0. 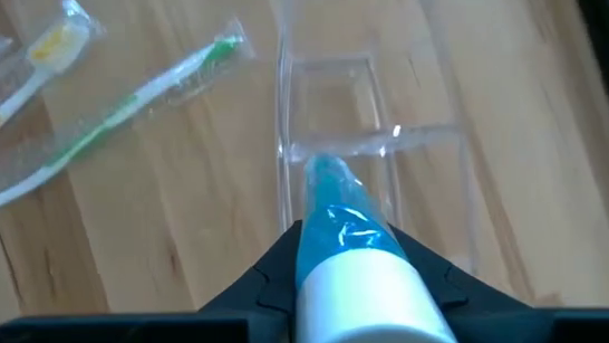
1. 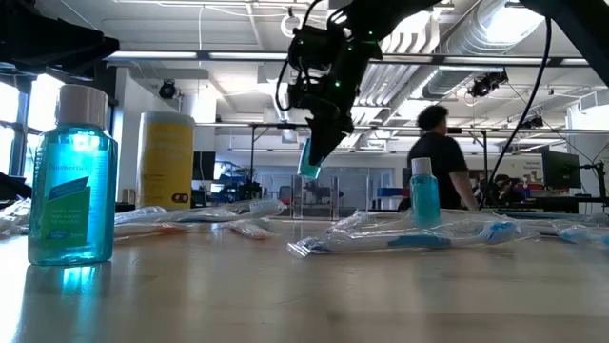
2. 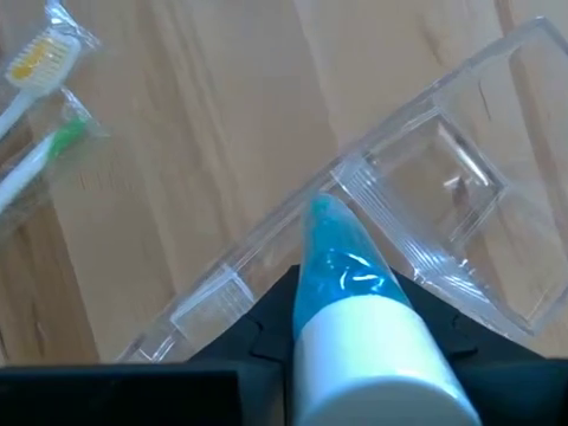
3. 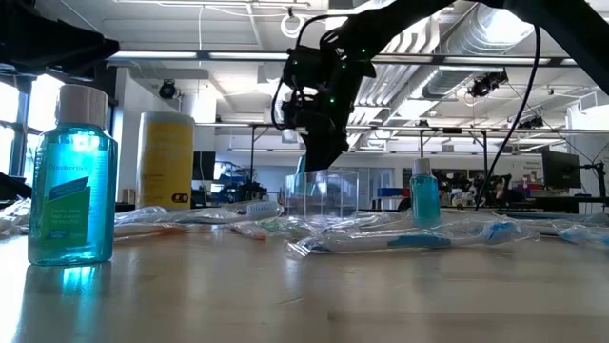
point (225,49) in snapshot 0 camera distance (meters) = 0.201
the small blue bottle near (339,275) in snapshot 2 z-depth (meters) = 0.074
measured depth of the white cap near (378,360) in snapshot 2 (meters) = 0.048
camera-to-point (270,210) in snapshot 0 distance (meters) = 0.201
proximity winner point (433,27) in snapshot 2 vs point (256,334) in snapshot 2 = point (256,334) in snapshot 2
